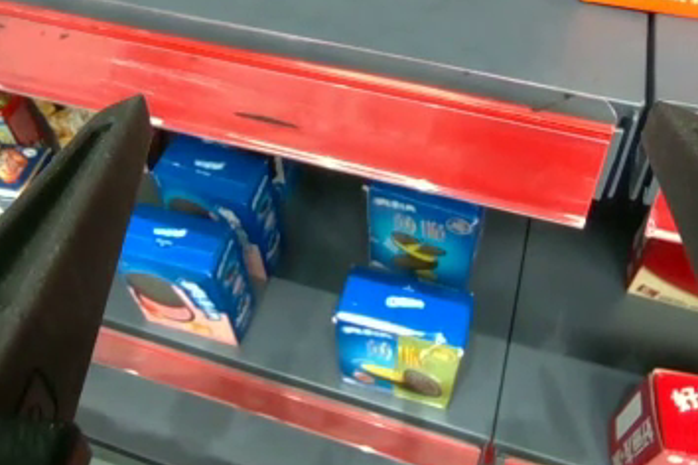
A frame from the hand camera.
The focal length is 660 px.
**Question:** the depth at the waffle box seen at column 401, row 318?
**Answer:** approx. 0.471 m

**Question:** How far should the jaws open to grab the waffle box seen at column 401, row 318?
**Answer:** approx. 0.094 m

